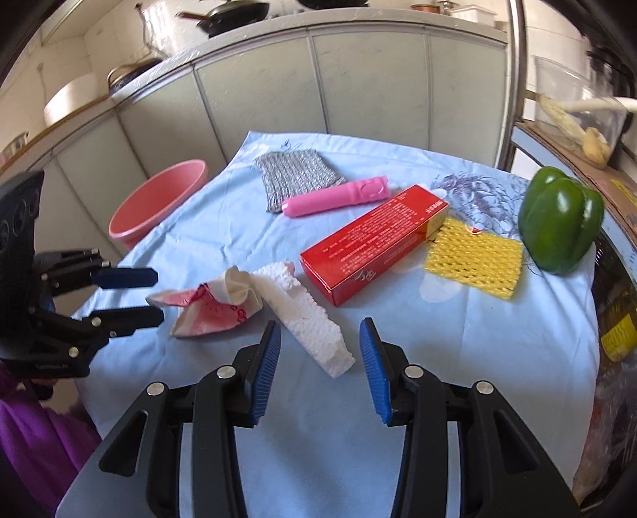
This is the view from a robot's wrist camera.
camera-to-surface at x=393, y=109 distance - 0.726 metres
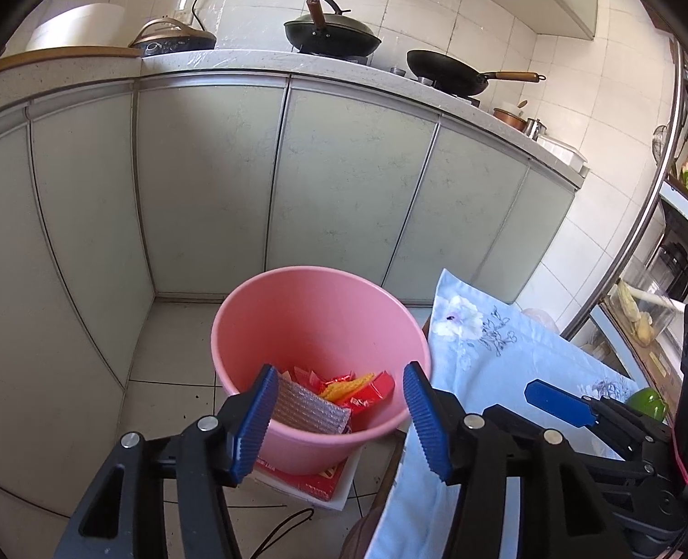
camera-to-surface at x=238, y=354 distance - 0.279 metres
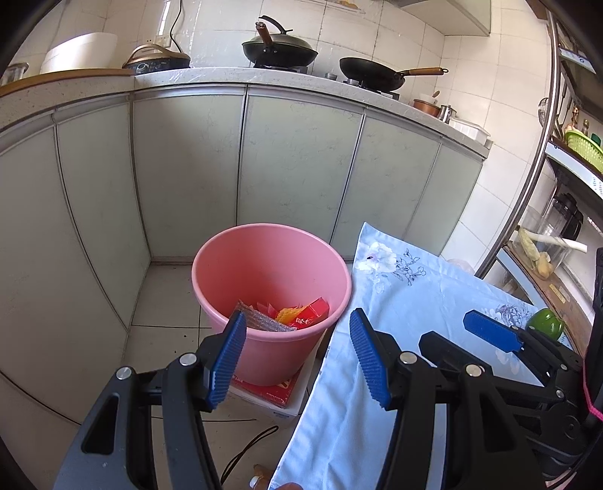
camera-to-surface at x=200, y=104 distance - 0.544 metres
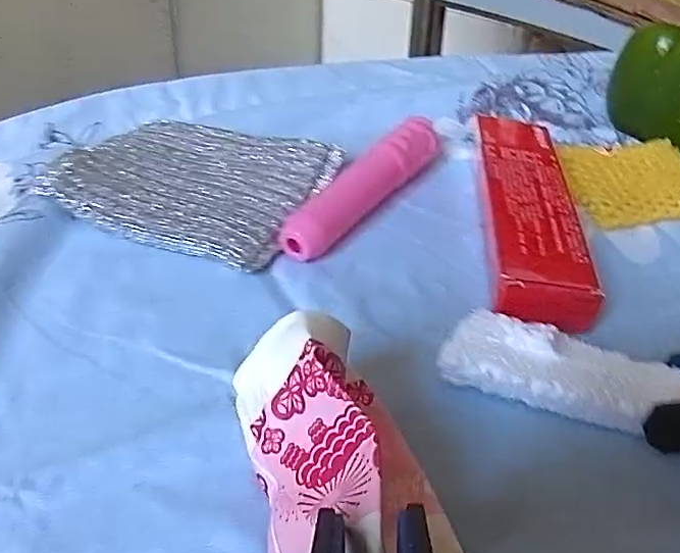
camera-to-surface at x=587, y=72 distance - 0.404 metres
